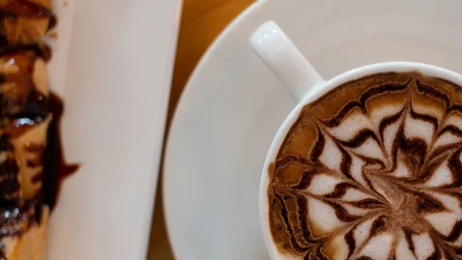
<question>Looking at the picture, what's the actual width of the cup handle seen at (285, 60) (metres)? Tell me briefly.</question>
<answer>Probably around 0.011 metres.</answer>
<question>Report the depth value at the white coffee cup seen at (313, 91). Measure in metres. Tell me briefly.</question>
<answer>0.262 metres, roughly.</answer>
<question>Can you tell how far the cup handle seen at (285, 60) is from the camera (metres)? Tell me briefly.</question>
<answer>Depth: 0.260 metres.</answer>
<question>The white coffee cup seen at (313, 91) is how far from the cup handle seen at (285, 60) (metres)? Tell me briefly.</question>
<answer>Looks like 0.014 metres.</answer>
